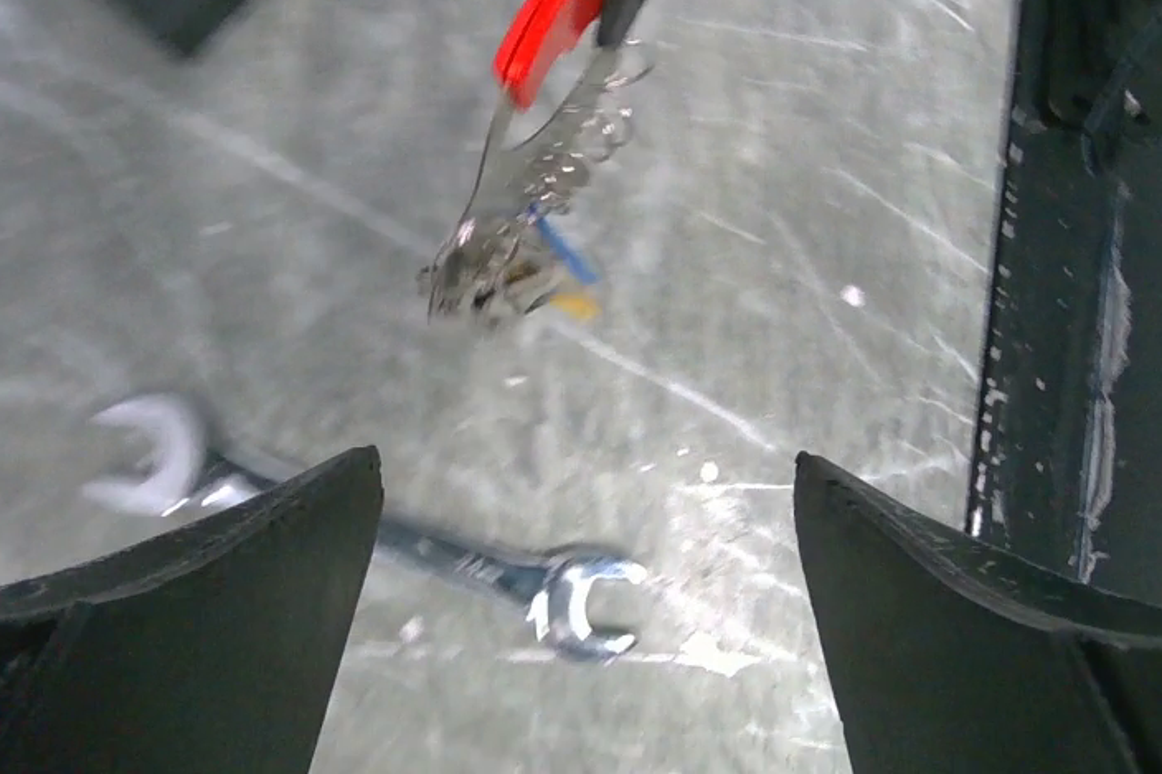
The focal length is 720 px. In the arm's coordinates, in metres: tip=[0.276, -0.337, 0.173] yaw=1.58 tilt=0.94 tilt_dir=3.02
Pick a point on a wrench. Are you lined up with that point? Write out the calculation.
Wrench: at (200, 481)
Going straight down, the gripper lands at: (531, 437)
Gap right in the image ≈ -0.126 m
Gap up in the image ≈ -0.017 m
Image right, in the arm's axes = (cos(yaw), sin(yaw)) = (cos(1.58), sin(1.58)) = (-0.009, 1.000)
Image up, in the arm's axes = (-sin(yaw), cos(yaw)) = (-1.000, -0.009)
Move = gap right × image right + gap up × image up = -0.126 × (-0.009, 1.000) + (-0.017) × (-1.000, -0.009) = (0.018, -0.126) m
Goal = tip + move = (0.276, -0.337) + (0.018, -0.126) = (0.294, -0.463) m
Length of the move = √(0.018² + (-0.126)²) = 0.127 m
Lined up (within 0.02 m)? 0.127 ≥ 0.02, so no
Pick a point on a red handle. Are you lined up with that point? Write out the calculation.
Red handle: at (525, 65)
Going straight down, the gripper lands at: (531, 437)
Gap right in the image ≈ -0.014 m
Gap up in the image ≈ 0.076 m
Image right, in the arm's axes = (cos(yaw), sin(yaw)) = (cos(1.58), sin(1.58)) = (-0.009, 1.000)
Image up, in the arm's axes = (-sin(yaw), cos(yaw)) = (-1.000, -0.009)
Move = gap right × image right + gap up × image up = -0.014 × (-0.009, 1.000) + 0.076 × (-1.000, -0.009) = (-0.076, -0.015) m
Goal = tip + move = (0.276, -0.337) + (-0.076, -0.015) = (0.200, -0.352) m
Length of the move = √((-0.076)² + (-0.015)²) = 0.077 m
Lined up (within 0.02 m)? 0.077 ≥ 0.02, so no
